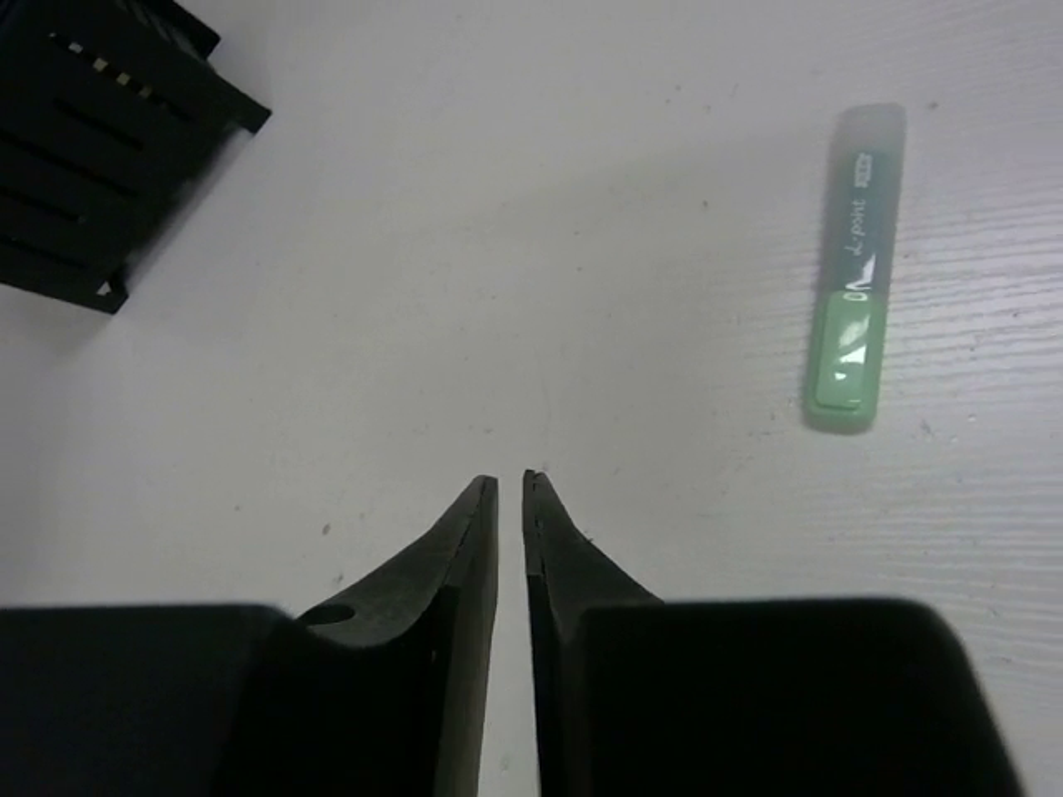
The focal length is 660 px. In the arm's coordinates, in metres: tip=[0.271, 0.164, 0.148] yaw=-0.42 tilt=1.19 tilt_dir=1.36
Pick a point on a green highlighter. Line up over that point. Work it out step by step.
Green highlighter: at (869, 141)
Spot straight below the gripper: (674, 523)
Offset right in the image ≈ 0.087 m
Offset up in the image ≈ 0.136 m
Image right, in the arm's axes = (cos(yaw), sin(yaw)) = (cos(-0.42), sin(-0.42)) = (0.913, -0.408)
Image up, in the arm's axes = (-sin(yaw), cos(yaw)) = (0.408, 0.913)
Move = offset right × image right + offset up × image up = 0.087 × (0.913, -0.408) + 0.136 × (0.408, 0.913) = (0.135, 0.089) m
New position = tip + move = (0.271, 0.164) + (0.135, 0.089) = (0.406, 0.253) m
Distance to move = √(0.135² + 0.089²) = 0.162 m
Lined up before the move (within 0.02 m)? 0.162 ≥ 0.02, so no
